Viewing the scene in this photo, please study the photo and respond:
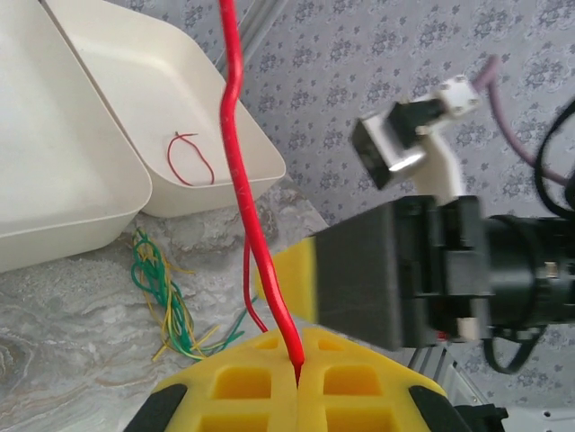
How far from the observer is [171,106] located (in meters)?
0.600

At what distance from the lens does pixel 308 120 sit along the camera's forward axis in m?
0.760

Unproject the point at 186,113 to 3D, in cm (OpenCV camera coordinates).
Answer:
(-18.5, -18.0, 61.7)

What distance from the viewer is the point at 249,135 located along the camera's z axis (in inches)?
23.62

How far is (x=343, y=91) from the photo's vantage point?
70.7cm

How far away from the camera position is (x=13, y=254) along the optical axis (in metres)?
0.270

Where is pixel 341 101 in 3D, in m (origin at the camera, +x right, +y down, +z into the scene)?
(0.101, -0.233, 0.713)

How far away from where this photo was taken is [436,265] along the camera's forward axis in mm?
142

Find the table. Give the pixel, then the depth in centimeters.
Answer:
[54,361], 28.2 centimeters

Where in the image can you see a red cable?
(238, 180)

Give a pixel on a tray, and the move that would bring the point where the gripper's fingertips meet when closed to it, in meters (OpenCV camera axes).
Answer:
(127, 63), offset (-0.282, -0.295, 0.502)

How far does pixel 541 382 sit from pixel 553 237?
610mm

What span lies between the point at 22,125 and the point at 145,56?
301mm

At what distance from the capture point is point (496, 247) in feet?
0.540

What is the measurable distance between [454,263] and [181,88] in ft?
2.087

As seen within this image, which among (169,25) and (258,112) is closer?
(169,25)

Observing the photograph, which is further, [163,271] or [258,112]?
[258,112]

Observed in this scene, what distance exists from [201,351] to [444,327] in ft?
0.942

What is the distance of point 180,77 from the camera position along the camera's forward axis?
0.662 metres
